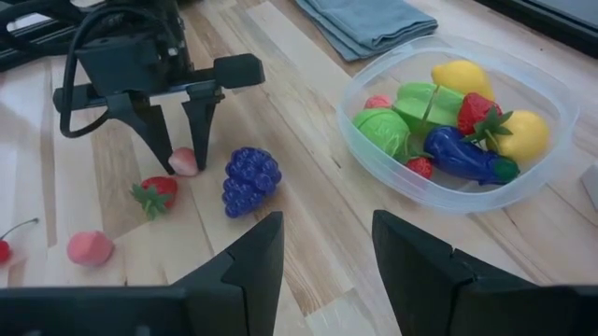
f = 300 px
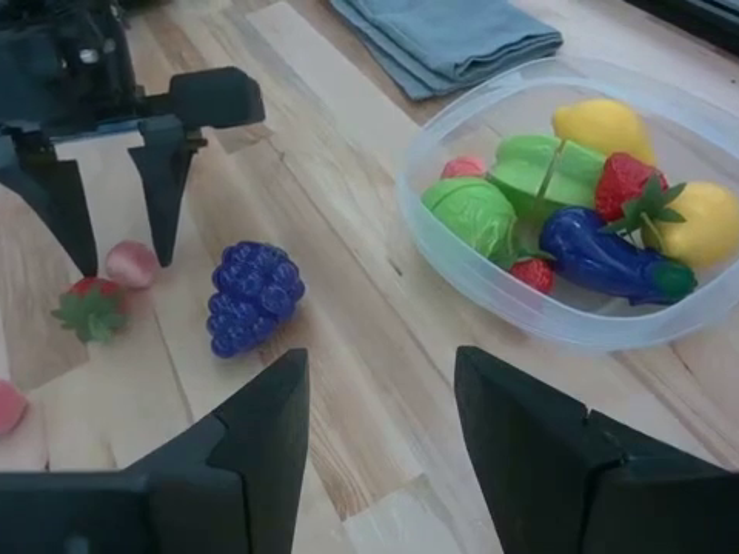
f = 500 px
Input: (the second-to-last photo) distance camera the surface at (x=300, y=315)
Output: 22.5 centimeters.
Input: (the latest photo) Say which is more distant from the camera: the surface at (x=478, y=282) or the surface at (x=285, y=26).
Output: The surface at (x=285, y=26).
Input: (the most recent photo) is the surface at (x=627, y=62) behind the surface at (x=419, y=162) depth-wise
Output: Yes.
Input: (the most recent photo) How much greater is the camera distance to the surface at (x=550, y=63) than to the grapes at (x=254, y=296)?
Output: 15.0 centimeters.
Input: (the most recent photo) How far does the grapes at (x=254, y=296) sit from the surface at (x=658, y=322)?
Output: 18.0 centimeters.
